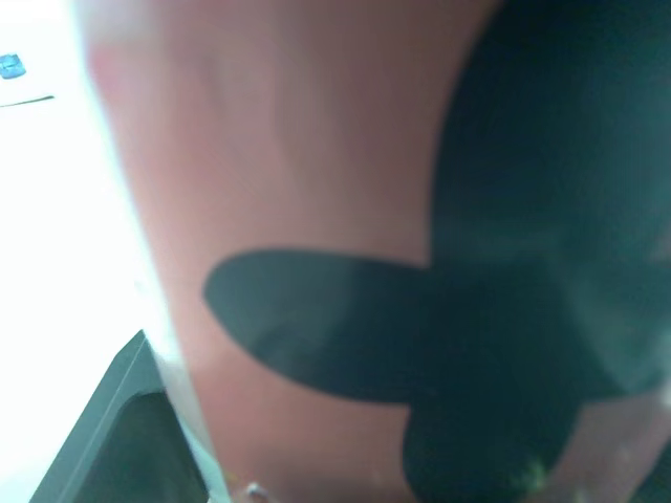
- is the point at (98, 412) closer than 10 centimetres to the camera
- yes
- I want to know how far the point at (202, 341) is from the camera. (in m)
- 0.070 metres
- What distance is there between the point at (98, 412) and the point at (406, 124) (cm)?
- 6.1 centimetres
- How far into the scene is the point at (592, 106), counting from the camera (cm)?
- 5.0 centimetres
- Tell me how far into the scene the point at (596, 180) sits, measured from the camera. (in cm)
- 5.4 centimetres
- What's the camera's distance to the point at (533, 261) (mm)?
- 58 millimetres
